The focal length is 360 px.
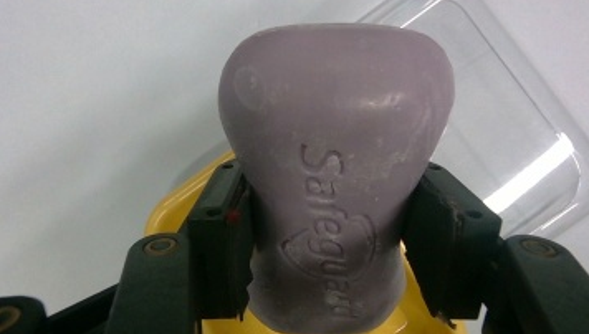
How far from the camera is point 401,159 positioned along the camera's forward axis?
7.7 centimetres

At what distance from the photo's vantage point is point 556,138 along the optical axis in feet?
0.583

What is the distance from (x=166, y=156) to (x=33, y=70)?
86 mm

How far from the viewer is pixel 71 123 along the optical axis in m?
0.190

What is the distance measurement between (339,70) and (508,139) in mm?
146

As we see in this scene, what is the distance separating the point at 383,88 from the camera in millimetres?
71

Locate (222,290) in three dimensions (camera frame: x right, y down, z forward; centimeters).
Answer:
(-1.5, 2.6, 7.4)

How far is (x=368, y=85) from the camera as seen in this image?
0.232 ft

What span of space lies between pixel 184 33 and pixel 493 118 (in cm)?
16.4

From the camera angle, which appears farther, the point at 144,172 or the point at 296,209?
the point at 144,172

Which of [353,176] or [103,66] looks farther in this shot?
[103,66]

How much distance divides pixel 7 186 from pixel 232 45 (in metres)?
0.142

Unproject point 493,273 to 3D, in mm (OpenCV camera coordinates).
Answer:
(40, 21, 71)

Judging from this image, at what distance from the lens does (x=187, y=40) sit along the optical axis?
189mm

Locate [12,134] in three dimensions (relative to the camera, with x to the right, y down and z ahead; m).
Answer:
(-0.151, -0.017, 0.192)

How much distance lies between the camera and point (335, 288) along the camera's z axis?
0.089 metres

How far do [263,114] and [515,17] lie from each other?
0.171 meters

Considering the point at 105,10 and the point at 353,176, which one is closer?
the point at 353,176

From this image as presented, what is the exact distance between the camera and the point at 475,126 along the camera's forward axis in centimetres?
18.0

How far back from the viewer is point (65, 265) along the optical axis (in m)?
0.188

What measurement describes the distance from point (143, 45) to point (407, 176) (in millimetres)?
165
